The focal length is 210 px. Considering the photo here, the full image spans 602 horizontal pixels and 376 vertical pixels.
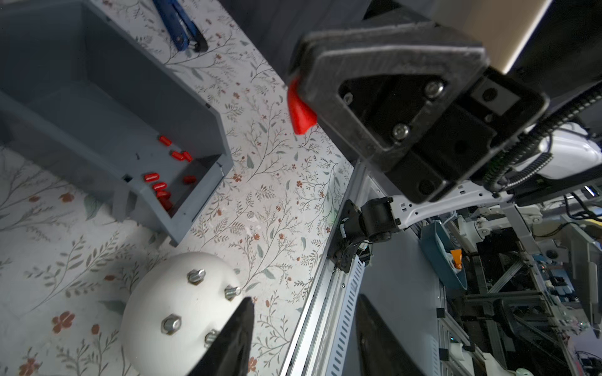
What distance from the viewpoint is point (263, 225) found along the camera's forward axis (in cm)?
42.0

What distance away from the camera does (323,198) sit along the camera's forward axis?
1.881 feet

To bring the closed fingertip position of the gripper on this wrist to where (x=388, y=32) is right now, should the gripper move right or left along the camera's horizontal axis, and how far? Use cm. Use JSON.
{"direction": "right", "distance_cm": 3.1}

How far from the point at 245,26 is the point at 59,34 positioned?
1.800ft

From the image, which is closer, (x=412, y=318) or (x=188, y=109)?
(x=188, y=109)

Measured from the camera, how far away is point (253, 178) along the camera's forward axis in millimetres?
447

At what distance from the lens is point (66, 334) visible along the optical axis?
8.57 inches

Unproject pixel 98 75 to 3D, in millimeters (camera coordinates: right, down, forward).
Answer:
(-295, -153, 307)

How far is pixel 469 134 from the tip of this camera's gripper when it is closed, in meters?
0.110

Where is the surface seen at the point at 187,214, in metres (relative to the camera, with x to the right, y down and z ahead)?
(-0.153, 0.034, 0.283)

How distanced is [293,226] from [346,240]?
0.512 ft

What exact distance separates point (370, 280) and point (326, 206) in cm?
21.8

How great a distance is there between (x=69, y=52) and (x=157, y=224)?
0.766 feet

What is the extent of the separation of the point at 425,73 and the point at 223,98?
47.8 centimetres

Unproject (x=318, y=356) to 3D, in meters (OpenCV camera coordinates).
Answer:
(0.032, 0.290, 0.387)

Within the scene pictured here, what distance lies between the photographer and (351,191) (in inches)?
26.52

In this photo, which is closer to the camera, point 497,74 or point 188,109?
point 497,74

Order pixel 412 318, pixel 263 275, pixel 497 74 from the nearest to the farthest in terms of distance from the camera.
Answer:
pixel 497 74, pixel 263 275, pixel 412 318

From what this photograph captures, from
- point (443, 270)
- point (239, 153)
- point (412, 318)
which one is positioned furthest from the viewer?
point (443, 270)

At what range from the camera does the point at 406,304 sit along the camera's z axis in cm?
62.6

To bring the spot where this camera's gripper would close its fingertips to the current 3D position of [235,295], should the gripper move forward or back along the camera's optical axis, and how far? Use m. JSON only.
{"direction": "forward", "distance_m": 0.132}

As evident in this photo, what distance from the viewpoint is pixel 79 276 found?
0.783 ft

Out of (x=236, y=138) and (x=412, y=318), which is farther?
(x=412, y=318)

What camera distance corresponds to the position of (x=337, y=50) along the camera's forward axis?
0.063m

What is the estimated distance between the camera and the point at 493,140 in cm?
10.1

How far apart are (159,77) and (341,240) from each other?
1.546 ft

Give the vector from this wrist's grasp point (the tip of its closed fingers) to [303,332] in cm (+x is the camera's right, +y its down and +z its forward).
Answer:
(0.4, 19.8, 29.2)
